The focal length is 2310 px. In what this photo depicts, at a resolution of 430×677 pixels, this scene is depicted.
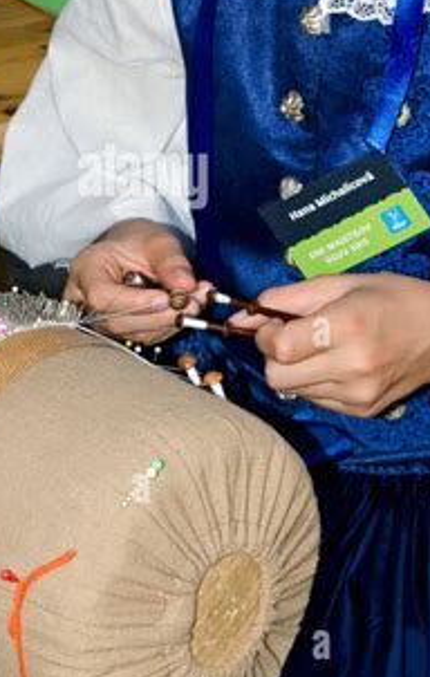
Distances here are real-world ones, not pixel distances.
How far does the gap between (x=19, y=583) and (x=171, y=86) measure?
66 centimetres

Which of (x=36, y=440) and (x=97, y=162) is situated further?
(x=97, y=162)

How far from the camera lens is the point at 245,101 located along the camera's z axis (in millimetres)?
1998

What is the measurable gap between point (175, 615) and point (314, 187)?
40cm

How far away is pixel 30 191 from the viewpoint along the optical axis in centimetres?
223

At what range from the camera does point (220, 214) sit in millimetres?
2061

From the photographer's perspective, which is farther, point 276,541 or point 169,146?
point 169,146

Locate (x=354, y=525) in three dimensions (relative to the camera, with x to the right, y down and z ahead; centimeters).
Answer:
(12, 16, 203)

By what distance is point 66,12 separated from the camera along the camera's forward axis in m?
2.21

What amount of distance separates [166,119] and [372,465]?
387 millimetres

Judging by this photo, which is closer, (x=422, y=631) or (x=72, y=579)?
(x=72, y=579)

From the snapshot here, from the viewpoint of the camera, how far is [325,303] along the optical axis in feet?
5.84

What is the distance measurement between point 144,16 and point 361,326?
19.5 inches

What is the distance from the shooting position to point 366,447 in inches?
80.0

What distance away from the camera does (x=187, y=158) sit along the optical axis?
215cm

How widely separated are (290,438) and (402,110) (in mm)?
328

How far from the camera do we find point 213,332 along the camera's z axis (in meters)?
2.05

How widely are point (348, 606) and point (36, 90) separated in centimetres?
60

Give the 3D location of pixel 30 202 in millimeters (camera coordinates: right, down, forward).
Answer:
(-178, -131, 2220)

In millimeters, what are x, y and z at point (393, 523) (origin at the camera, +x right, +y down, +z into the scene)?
(154, 160, 2019)

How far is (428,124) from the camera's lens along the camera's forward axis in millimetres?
1896
